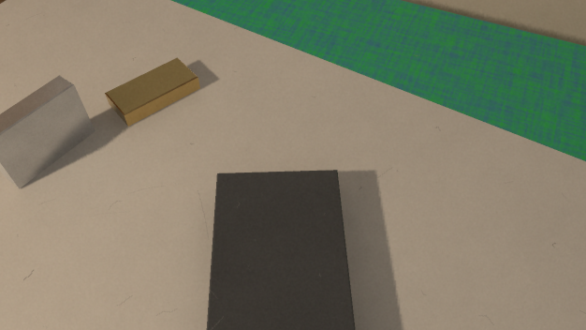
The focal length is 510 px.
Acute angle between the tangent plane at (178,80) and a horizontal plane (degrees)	1 degree
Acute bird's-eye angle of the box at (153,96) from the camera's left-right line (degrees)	40 degrees
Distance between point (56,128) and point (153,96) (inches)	2.7 inches
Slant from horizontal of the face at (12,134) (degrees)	90 degrees
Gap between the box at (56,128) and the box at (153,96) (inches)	0.8 inches
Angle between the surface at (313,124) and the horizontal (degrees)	0 degrees
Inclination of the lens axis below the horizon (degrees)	52 degrees
